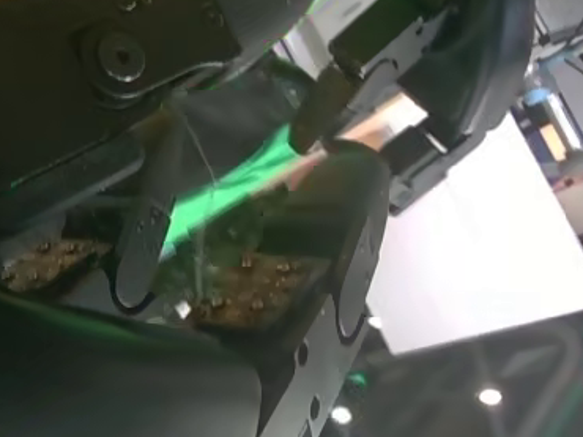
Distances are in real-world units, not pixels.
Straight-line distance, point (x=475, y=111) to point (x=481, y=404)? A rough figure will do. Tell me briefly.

Just about 15ft.

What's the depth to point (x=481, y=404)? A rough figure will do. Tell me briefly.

It's 15ft away.

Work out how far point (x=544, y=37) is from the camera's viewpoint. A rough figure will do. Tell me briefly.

It's roughly 8ft from the lens.

